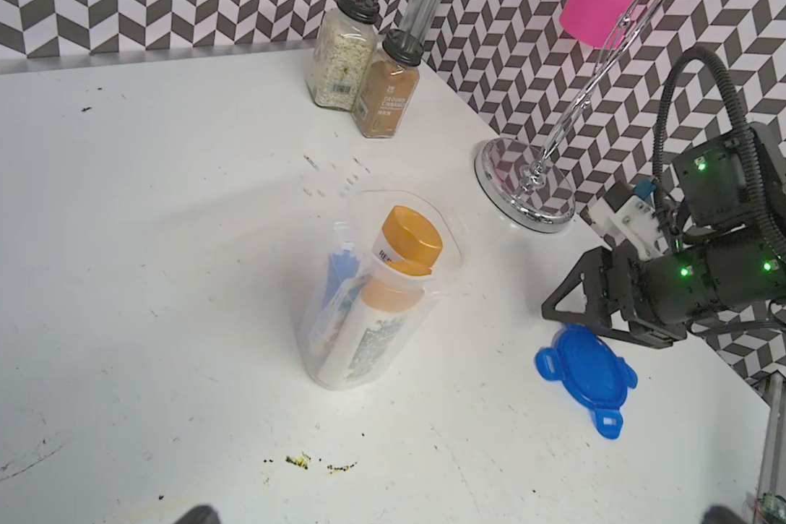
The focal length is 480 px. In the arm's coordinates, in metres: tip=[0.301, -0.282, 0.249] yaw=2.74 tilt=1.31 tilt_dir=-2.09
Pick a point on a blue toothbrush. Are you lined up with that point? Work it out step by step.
Blue toothbrush: pixel (340, 271)
Where the gripper would land if lowered straight down: below the picture
Gap right in the picture: about -0.006 m
Gap up in the picture: about 0.170 m
Picture right, in the arm's axes = (cos(yaw), sin(yaw)) = (cos(2.74), sin(2.74)) = (-0.920, 0.391)
Picture up, in the arm's axes = (-sin(yaw), cos(yaw)) = (-0.391, -0.920)
Move = gap right * picture right + gap up * picture up = -0.006 * (-0.920, 0.391) + 0.170 * (-0.391, -0.920) = (-0.061, -0.159) m
New position = tip + move = (0.301, -0.282) + (-0.061, -0.159) = (0.240, -0.441) m
Distance to move = sqrt((-0.061)^2 + (-0.159)^2) = 0.170 m
Lined up (within 0.02 m)? 0.170 >= 0.02, so no
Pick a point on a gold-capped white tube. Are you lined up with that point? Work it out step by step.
Gold-capped white tube: pixel (407, 238)
Where the gripper would land if lowered straight down: below the picture
Gap right in the picture: about 0.026 m
Gap up in the picture: about 0.186 m
Picture right, in the arm's axes = (cos(yaw), sin(yaw)) = (cos(2.74), sin(2.74)) = (-0.920, 0.391)
Picture up, in the arm's axes = (-sin(yaw), cos(yaw)) = (-0.391, -0.920)
Move = gap right * picture right + gap up * picture up = 0.026 * (-0.920, 0.391) + 0.186 * (-0.391, -0.920) = (-0.097, -0.161) m
New position = tip + move = (0.301, -0.282) + (-0.097, -0.161) = (0.204, -0.443) m
Distance to move = sqrt((-0.097)^2 + (-0.161)^2) = 0.188 m
Lined up (within 0.02 m)? 0.188 >= 0.02, so no
